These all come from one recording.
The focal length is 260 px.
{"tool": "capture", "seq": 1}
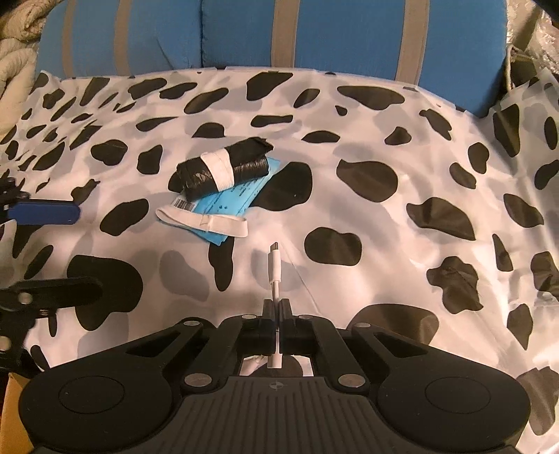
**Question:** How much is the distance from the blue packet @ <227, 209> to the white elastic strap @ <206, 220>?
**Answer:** 25 mm

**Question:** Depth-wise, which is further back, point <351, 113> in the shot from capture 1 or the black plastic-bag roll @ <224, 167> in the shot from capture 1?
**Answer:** Point <351, 113> in the shot from capture 1

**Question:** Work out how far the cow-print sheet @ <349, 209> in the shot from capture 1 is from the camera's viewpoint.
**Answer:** 238 mm

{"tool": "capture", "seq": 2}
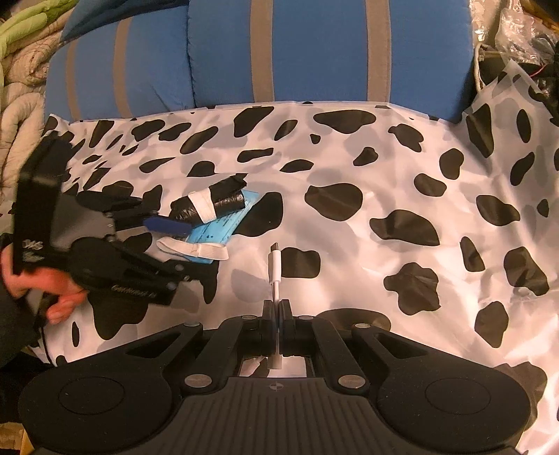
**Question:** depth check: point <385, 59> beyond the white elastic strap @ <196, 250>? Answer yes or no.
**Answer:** Yes

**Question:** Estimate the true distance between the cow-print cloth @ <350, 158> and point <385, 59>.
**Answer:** 215 mm

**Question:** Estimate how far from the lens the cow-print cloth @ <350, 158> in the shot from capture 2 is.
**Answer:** 354 mm

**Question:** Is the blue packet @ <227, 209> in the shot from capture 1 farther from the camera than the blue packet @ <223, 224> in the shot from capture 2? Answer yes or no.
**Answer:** No

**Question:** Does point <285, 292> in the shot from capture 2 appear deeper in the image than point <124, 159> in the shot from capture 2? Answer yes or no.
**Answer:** No

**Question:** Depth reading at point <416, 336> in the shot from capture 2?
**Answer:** 196 mm

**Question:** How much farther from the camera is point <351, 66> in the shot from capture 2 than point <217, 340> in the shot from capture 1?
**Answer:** 297 mm

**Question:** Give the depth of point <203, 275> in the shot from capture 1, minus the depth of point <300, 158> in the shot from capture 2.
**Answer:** -171 mm

